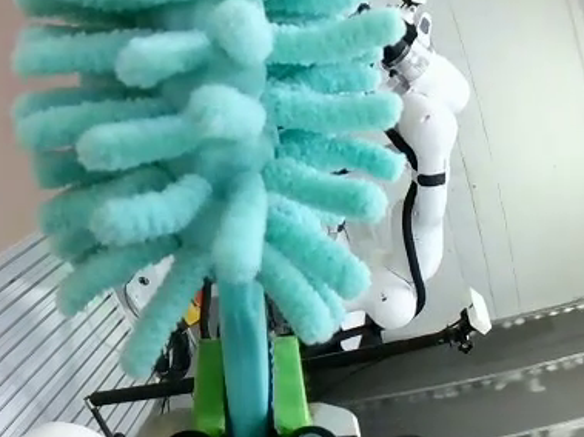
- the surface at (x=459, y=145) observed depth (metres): 3.8
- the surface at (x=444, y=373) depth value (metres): 3.9
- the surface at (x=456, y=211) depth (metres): 4.0
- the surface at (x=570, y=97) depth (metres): 3.5
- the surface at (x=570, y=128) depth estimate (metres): 3.6
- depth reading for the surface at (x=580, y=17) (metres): 3.3
